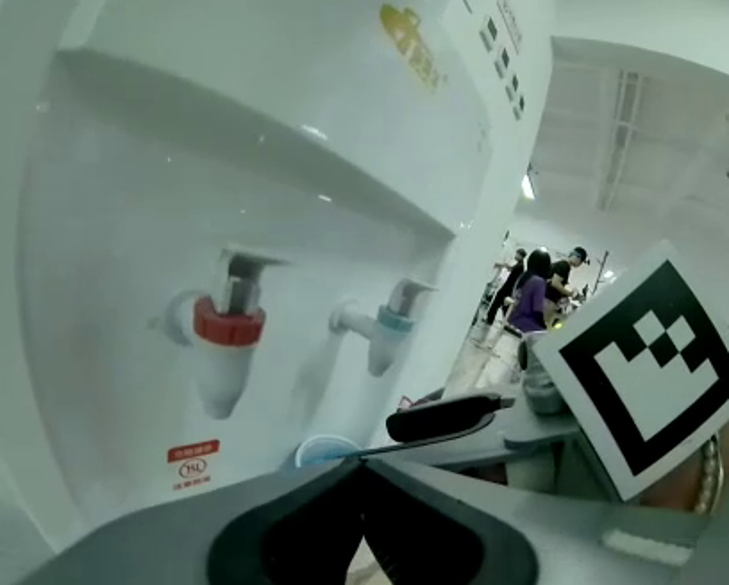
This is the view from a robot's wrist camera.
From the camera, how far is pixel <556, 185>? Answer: 469.7 centimetres
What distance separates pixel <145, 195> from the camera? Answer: 8.6 centimetres
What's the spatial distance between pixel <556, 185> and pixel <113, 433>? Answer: 648.0 centimetres
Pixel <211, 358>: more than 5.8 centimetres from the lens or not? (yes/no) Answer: Yes
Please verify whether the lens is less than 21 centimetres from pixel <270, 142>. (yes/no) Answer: Yes
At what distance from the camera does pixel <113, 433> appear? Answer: 9.3 centimetres
